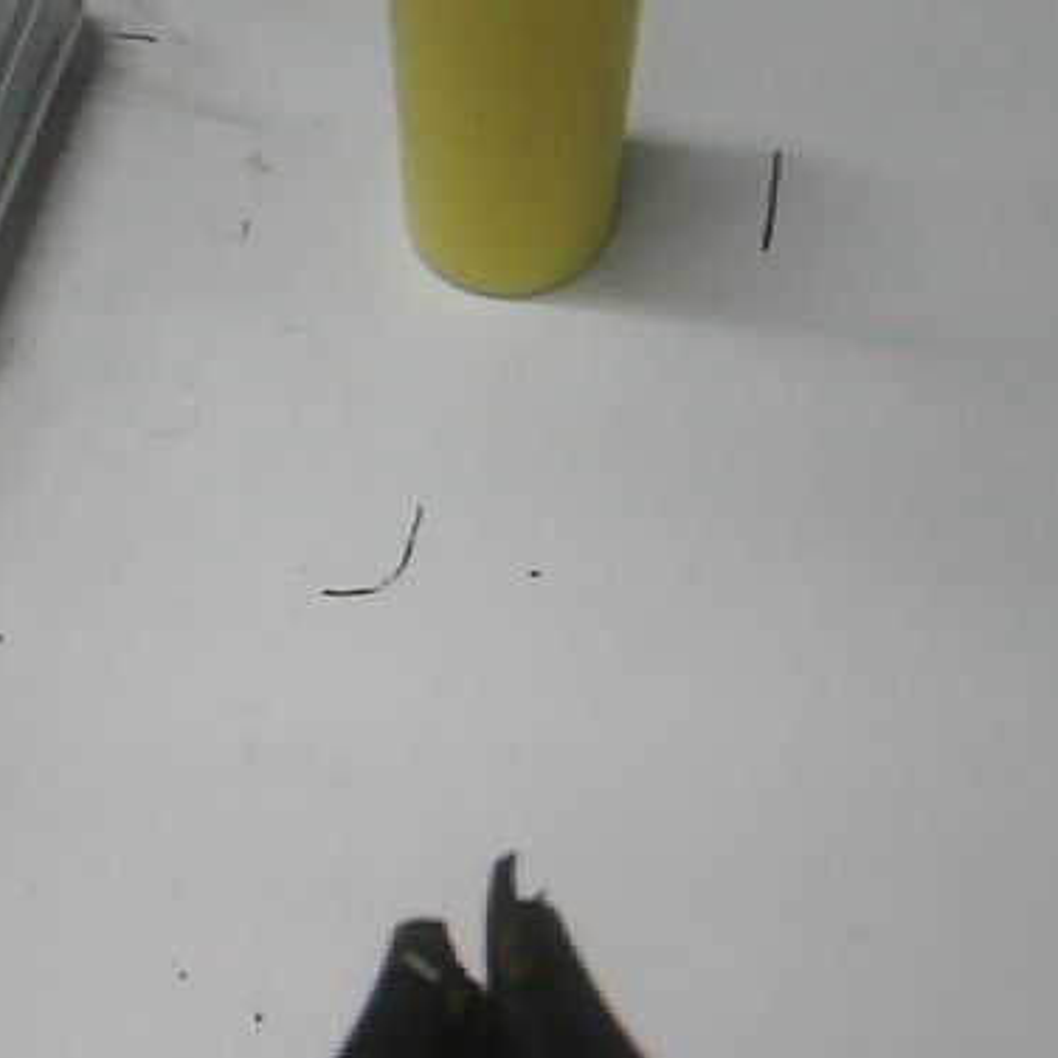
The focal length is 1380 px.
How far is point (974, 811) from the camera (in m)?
0.34
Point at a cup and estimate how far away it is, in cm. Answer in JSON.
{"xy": [510, 85], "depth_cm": 32.5}
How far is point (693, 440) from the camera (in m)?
0.39
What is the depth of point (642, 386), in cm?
39.5
